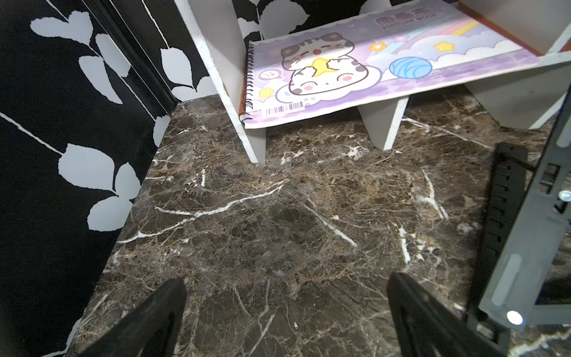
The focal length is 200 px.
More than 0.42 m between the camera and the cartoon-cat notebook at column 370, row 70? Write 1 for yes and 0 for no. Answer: 0
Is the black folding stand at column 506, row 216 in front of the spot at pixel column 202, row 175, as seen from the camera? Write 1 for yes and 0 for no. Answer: 1
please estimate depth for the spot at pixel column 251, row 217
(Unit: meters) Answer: 0.297
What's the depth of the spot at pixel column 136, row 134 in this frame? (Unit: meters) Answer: 0.452
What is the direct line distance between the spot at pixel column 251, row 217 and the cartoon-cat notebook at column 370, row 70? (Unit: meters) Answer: 0.232
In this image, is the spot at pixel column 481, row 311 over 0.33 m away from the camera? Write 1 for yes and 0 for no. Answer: 0
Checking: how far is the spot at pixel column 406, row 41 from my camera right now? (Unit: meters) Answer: 0.238
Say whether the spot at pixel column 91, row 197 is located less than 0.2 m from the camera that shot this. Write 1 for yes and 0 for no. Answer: 0
